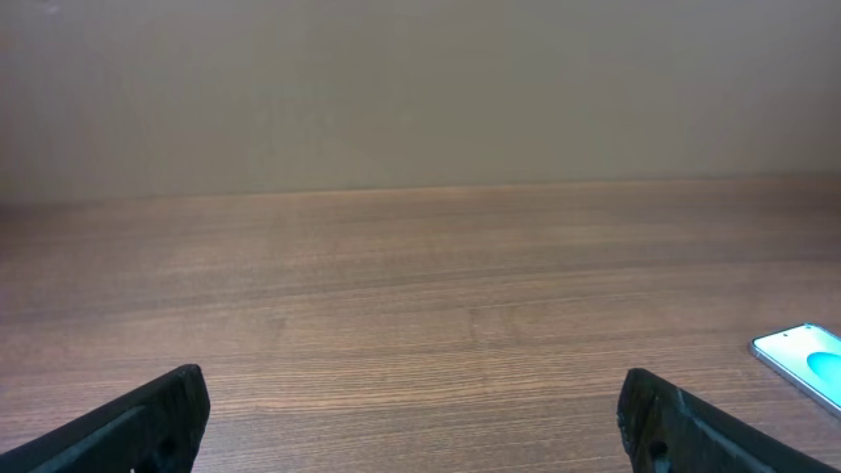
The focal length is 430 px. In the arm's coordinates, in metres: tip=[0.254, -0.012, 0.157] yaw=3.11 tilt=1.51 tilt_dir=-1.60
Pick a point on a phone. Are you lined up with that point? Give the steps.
Phone: pixel (798, 350)
Going straight down, the gripper lands: below the image
Offset right in the image ≈ 0.294 m
Offset up in the image ≈ 0.175 m
Image right, in the arm's axes = (cos(yaw), sin(yaw)) = (cos(3.11), sin(3.11)) = (-1.000, 0.032)
Image up, in the arm's axes = (-sin(yaw), cos(yaw)) = (-0.032, -1.000)
Move = offset right × image right + offset up × image up = 0.294 × (-1.000, 0.032) + 0.175 × (-0.032, -1.000) = (-0.300, -0.166) m
Goal = tip + move = (0.254, -0.012) + (-0.300, -0.166) = (-0.046, -0.178) m
Distance to move = √((-0.300)² + (-0.166)²) = 0.343 m
Lined up (within 0.02 m)? 0.343 ≥ 0.02, so no
